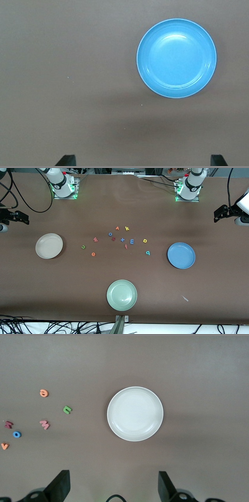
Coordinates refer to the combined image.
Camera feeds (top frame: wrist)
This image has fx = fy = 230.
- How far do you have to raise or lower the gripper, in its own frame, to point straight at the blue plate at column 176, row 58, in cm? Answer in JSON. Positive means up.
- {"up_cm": 6.4}
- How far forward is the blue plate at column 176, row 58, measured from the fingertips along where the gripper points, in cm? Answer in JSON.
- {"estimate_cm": 42.2}
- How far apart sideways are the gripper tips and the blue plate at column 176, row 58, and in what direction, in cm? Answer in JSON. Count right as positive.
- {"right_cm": 5.6}
